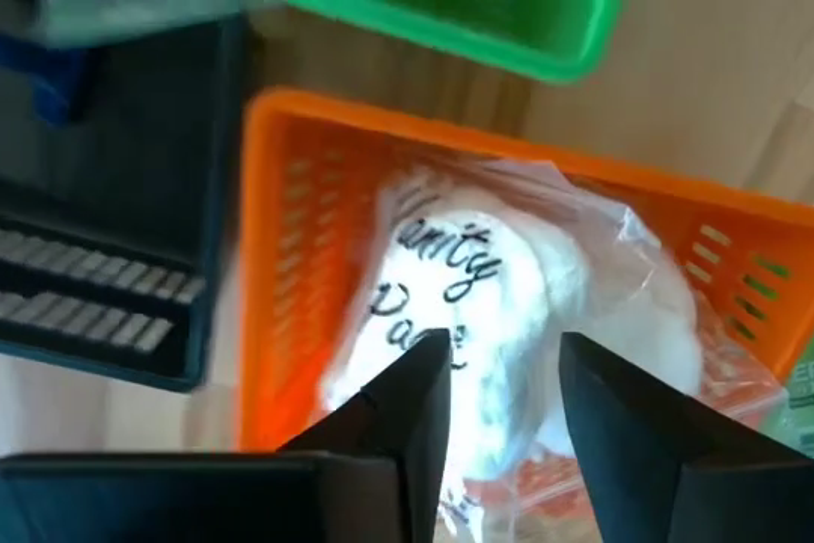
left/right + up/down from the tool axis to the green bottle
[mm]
126 millimetres to the right / 62 millimetres down
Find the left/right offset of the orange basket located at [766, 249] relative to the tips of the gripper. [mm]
74 millimetres to the right
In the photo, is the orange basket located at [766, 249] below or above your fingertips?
above
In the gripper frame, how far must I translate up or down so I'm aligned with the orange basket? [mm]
16 millimetres up
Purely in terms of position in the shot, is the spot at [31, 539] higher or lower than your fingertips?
lower
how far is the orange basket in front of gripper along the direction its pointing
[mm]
32 millimetres
